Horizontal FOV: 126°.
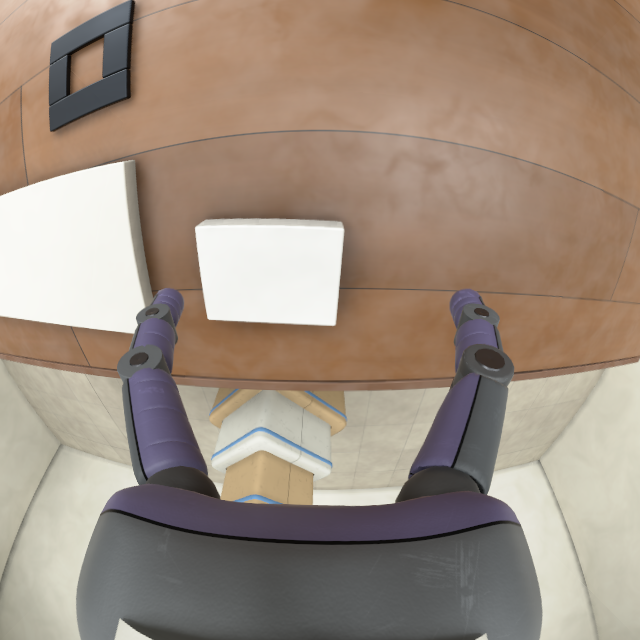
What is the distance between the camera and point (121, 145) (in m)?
0.188

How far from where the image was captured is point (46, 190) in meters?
0.182

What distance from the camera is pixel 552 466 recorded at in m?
1.870

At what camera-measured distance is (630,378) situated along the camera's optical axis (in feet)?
3.856

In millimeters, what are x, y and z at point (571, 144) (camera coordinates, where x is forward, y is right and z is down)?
(175, 251, -175)

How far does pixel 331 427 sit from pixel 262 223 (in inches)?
29.86

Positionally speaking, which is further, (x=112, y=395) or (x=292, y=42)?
(x=112, y=395)

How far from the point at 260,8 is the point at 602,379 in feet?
8.824

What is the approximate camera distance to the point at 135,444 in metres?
0.058

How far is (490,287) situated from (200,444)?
79.64 inches

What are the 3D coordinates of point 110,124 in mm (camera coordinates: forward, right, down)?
(175, -192, -179)

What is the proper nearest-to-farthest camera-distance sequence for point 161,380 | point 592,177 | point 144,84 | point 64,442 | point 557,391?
point 161,380, point 144,84, point 592,177, point 557,391, point 64,442

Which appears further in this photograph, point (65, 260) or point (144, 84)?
point (65, 260)

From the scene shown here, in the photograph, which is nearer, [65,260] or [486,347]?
[486,347]

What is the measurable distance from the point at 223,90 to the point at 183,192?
95 millimetres

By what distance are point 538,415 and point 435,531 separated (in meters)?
2.391

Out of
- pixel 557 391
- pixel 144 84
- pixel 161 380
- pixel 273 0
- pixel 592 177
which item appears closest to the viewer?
pixel 161 380

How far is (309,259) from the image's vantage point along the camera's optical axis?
22.8 centimetres

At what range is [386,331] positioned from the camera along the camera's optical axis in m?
0.296

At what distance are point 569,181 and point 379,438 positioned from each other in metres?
1.738

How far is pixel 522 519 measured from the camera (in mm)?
1640

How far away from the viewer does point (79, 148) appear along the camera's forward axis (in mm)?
181

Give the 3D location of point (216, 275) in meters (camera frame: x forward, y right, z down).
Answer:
(0.235, -0.088, -0.038)
